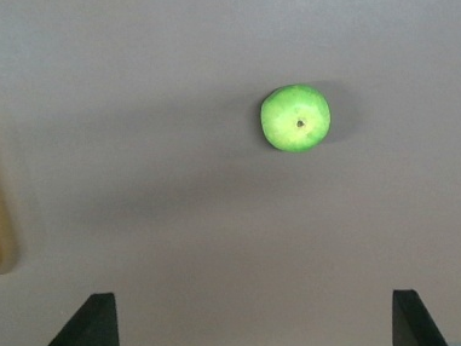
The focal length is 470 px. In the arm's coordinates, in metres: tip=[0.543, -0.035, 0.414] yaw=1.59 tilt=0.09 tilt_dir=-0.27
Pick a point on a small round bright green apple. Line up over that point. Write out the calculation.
Small round bright green apple: pixel (295, 113)
Going straight down, the gripper lands at: (280, 121)
Gap right in the picture ≈ 0.016 m
Gap up in the picture ≈ 0.009 m
Picture right, in the arm's axes = (cos(yaw), sin(yaw)) = (cos(1.59), sin(1.59)) = (-0.019, 1.000)
Picture up, in the arm's axes = (-sin(yaw), cos(yaw)) = (-1.000, -0.019)
Move = gap right × picture right + gap up × picture up = 0.016 × (-0.019, 1.000) + 0.009 × (-1.000, -0.019) = (-0.009, 0.016) m
Goal = tip + move = (0.543, -0.035) + (-0.009, 0.016) = (0.534, -0.019) m
Length of the move = √((-0.009)² + 0.016²) = 0.018 m
Lined up to begin with (within 0.02 m)? 0.018 < 0.02, so yes
